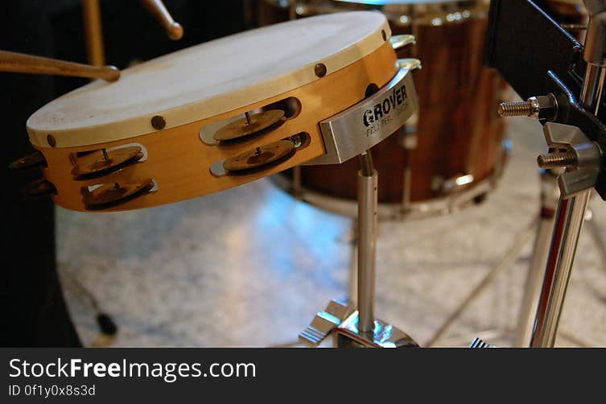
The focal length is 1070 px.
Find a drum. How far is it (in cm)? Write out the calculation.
Position in the image: (214, 115)
Endpoints: (21, 163), (394, 54)
Apparent size = sqrt((394 - 21)**2 + (163 - 54)**2) = 389 px
True size ~ 24.6 cm
Distance from the camera = focal length * true size / apparent size = 1070 * 24.6 / 389 = 67.7 cm
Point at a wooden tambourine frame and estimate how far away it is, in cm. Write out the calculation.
Position in the image: (199, 156)
Endpoints: (55, 201), (396, 72)
Apparent size = sqrt((396 - 55)**2 + (201 - 72)**2) = 365 px
True size ~ 22.9 cm
Distance from the camera = focal length * true size / apparent size = 1070 * 22.9 / 365 = 67.1 cm
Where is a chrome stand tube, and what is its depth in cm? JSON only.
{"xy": [579, 201], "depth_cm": 67.1}
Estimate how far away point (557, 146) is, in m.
0.629
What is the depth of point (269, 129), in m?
0.668
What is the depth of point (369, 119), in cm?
69.8
